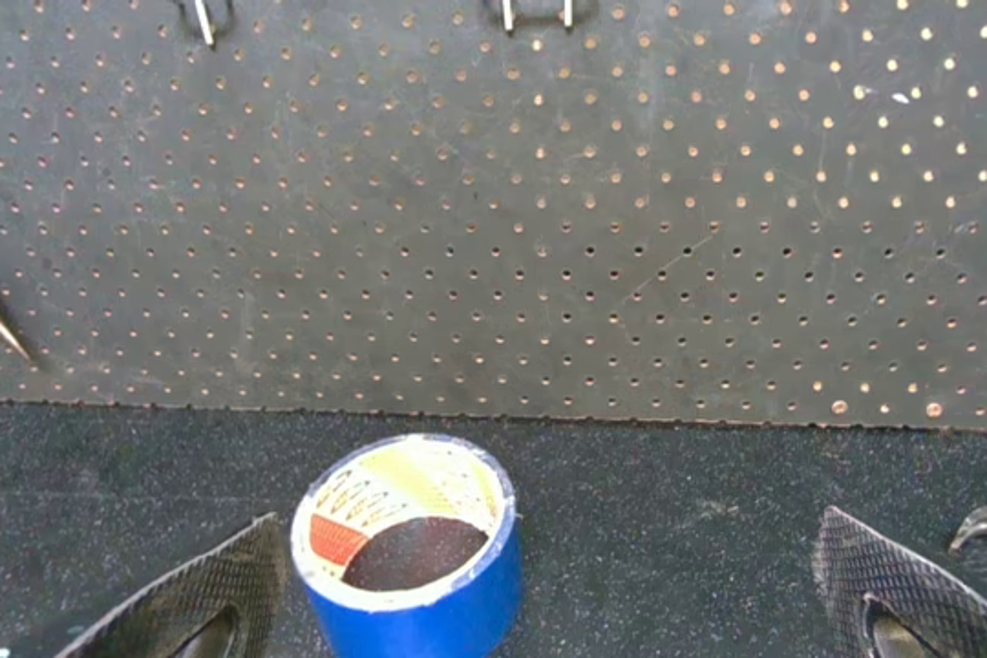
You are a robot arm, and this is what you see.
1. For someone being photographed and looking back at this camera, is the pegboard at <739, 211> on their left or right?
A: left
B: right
A
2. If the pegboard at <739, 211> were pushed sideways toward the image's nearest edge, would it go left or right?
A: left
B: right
B
